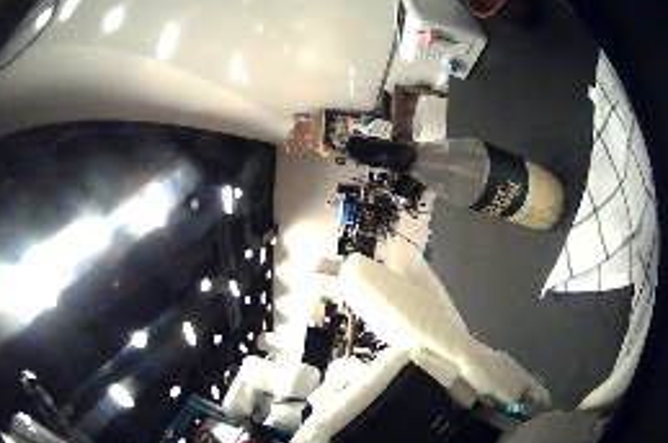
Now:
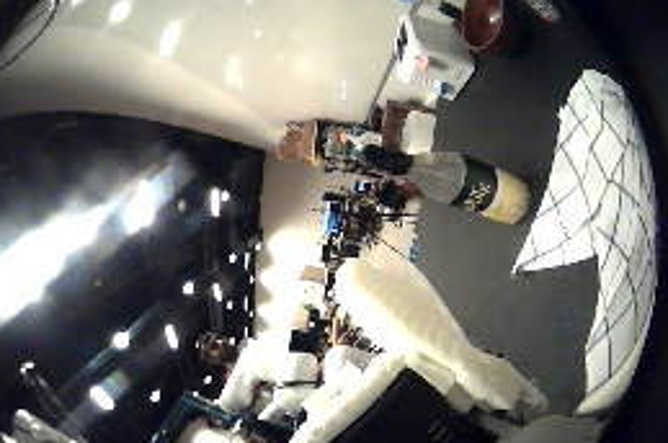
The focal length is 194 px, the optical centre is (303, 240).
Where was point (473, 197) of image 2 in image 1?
[498, 199]
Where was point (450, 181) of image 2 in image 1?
[469, 178]
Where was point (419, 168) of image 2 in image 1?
[430, 163]
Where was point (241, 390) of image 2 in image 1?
[243, 399]
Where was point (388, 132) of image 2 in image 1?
[398, 119]
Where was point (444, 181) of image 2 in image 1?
[462, 178]
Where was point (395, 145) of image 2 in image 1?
[407, 133]
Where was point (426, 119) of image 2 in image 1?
[438, 103]
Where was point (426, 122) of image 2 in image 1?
[438, 106]
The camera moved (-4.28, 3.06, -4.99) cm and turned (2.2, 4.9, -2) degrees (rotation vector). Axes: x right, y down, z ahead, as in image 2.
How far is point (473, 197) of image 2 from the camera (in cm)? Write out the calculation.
Match in image 1: (498, 199)
Lens distortion: too large to triangulate
Depth ≈ 21.1 cm
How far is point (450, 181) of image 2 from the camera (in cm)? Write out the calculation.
Match in image 1: (469, 178)
Lens distortion: too large to triangulate
Depth ≈ 21.6 cm
